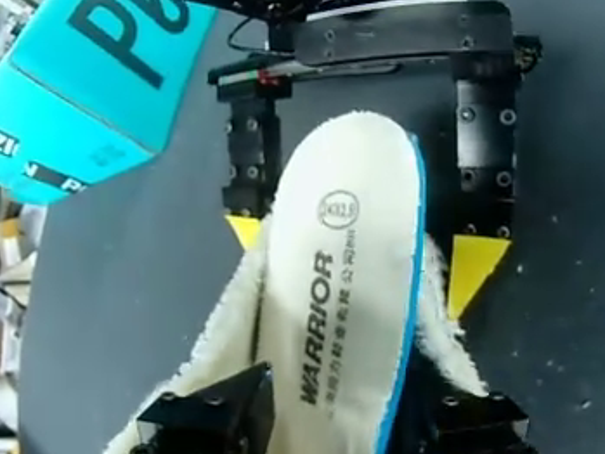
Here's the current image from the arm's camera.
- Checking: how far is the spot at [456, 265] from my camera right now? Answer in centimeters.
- 11.6 centimeters
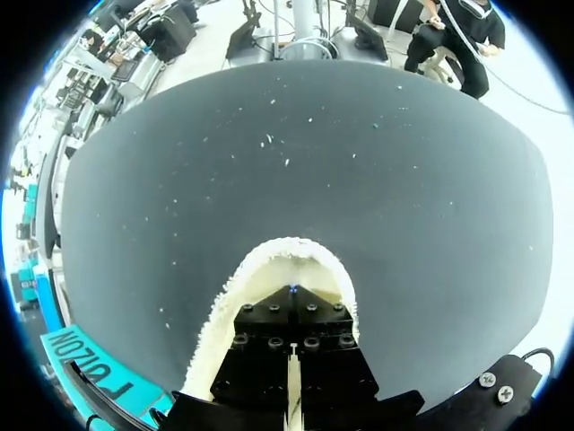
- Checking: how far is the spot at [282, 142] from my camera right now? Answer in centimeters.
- 13.4 centimeters
